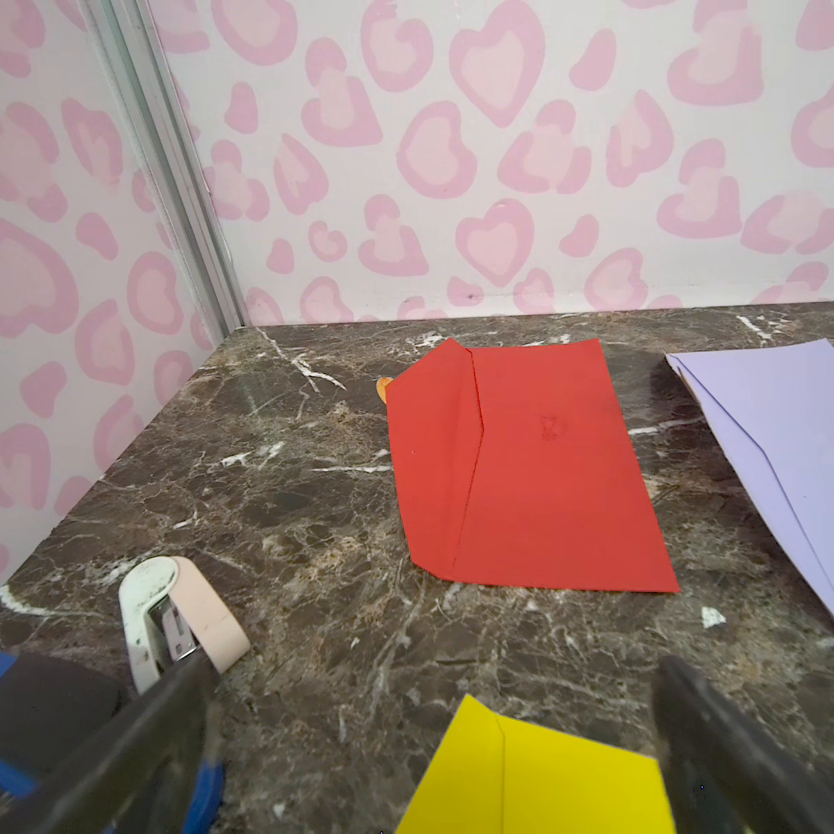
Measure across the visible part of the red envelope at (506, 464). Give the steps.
Physical span ≈ 14.3 cm
Endpoints: (394, 464), (638, 466)
Apparent span = √((638 − 394)² + (466 − 464)²) = 244 px
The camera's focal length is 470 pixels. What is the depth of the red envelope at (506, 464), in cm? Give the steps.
Distance = focal length × physical span ÷ apparent span = 470 × 14.3 ÷ 244 = 27.5 cm
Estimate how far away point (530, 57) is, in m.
0.37
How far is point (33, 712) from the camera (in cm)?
14.7
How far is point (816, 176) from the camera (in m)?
0.38
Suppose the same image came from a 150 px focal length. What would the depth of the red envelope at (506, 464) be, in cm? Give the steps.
Distance = focal length × physical span ÷ apparent span = 150 × 14.3 ÷ 244 = 8.8 cm
